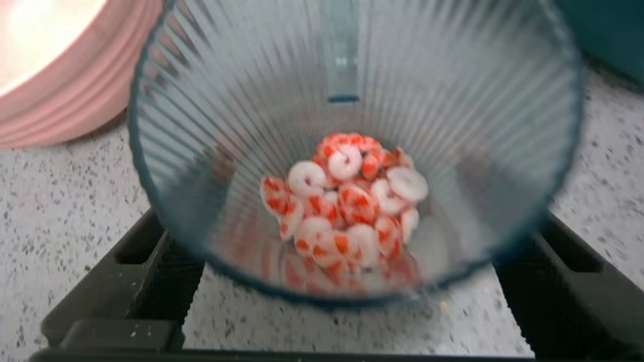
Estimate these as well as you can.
> Which one is more in the foreground, pixel (23, 325) or pixel (508, 348)? Answer in a sentence.
For pixel (23, 325) versus pixel (508, 348), closer to the camera is pixel (508, 348).
> Pixel (488, 344) is how far from the camera? Answer in a sentence.
From the viewpoint of this photo, pixel (488, 344) is 138 mm away.
> Which one is closer to the lens, pixel (37, 171) or pixel (540, 287), in this image? Answer in a sentence.
Weighing pixel (37, 171) against pixel (540, 287) for camera distance, the nearer is pixel (540, 287).
> i need the depth for pixel (453, 326)
Answer in a sentence.
The distance between the lens and pixel (453, 326) is 142 mm.
> What distance is pixel (337, 329) from the camera at? Answer in a sentence.
The depth of pixel (337, 329) is 146 mm.
